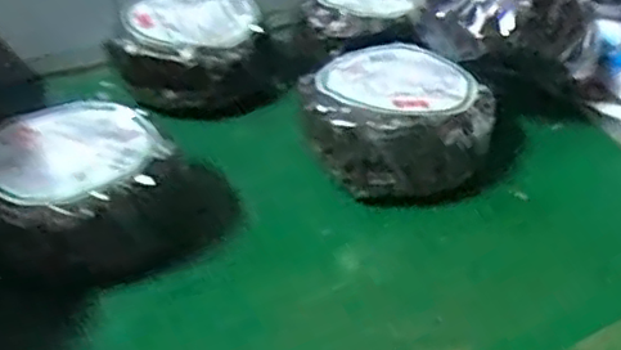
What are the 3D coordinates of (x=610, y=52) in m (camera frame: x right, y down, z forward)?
(0.327, -0.134, 0.879)

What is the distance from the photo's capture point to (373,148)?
71.6 centimetres

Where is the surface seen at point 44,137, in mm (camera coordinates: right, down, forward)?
(-235, -33, 699)

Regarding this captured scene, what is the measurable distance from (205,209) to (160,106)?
0.758 ft

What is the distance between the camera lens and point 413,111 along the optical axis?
719mm

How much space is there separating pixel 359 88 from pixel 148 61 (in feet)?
0.765

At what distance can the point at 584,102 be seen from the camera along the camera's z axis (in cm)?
84.7

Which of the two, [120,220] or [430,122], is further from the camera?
[430,122]

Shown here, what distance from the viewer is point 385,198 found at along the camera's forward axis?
0.746 meters

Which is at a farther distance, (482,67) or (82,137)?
(482,67)

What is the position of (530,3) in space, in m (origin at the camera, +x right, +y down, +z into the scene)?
(0.207, -0.162, 0.760)

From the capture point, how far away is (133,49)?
84.5 centimetres

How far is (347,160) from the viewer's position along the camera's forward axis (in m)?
0.724

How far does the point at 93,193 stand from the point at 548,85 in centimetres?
47.4

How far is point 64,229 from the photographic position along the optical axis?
2.046ft

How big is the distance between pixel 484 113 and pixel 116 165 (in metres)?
0.347

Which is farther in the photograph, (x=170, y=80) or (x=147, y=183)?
(x=170, y=80)

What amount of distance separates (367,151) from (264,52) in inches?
8.67

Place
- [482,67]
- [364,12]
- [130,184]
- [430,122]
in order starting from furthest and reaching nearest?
1. [364,12]
2. [482,67]
3. [430,122]
4. [130,184]

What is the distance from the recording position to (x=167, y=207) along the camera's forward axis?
0.663 metres

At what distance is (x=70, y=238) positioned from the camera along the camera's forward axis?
63.0 cm

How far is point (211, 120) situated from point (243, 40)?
0.311 ft

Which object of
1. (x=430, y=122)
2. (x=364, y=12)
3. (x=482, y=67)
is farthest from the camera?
(x=364, y=12)
